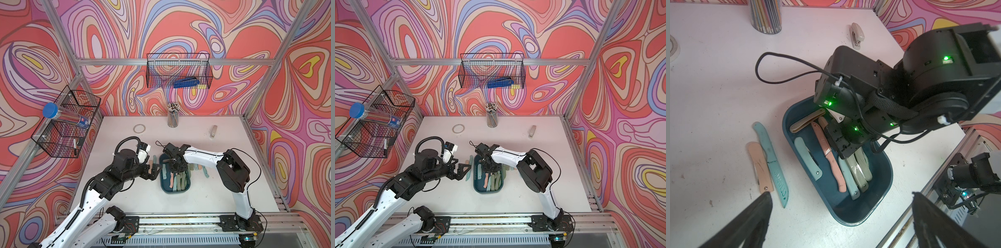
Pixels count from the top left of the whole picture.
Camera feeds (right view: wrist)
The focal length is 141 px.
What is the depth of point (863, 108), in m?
0.166
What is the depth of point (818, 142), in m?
0.332
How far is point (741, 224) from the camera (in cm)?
6.7
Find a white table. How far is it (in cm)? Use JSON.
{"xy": [703, 94], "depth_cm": 28.8}
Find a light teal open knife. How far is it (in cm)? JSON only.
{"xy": [771, 157], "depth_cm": 27.7}
